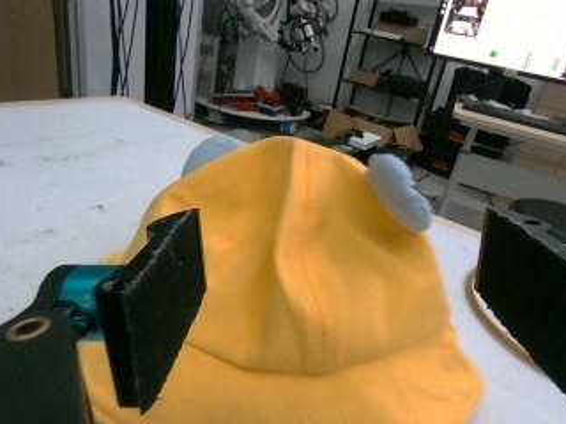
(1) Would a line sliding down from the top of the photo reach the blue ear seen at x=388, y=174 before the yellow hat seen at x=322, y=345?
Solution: yes
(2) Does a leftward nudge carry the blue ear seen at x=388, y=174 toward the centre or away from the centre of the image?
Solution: toward the centre
